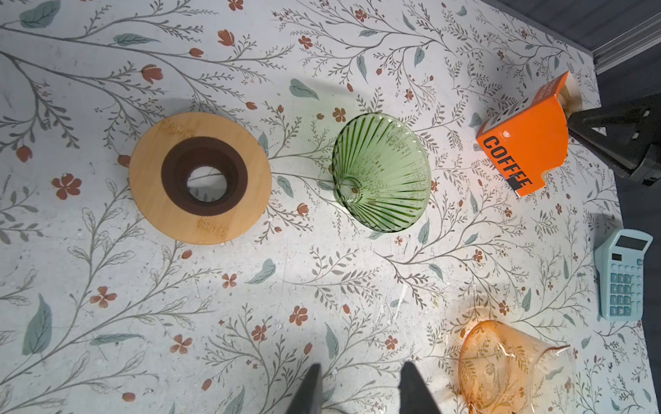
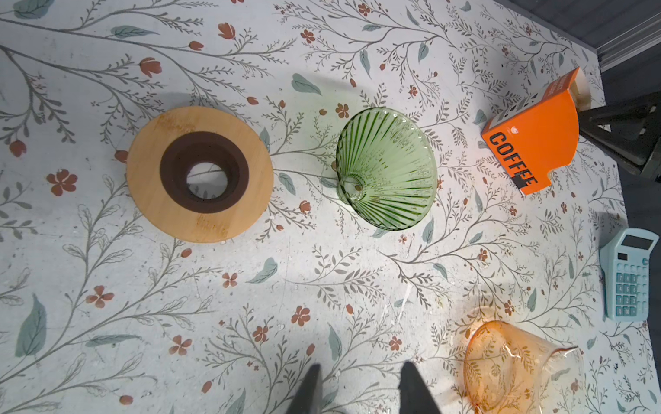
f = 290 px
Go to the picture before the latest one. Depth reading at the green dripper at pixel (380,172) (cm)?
approximately 28.9 centimetres

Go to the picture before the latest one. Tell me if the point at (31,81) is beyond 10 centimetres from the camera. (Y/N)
Y

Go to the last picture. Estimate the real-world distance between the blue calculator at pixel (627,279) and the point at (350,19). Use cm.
approximately 58.4 centimetres

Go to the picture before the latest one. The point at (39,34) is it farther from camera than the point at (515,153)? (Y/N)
N

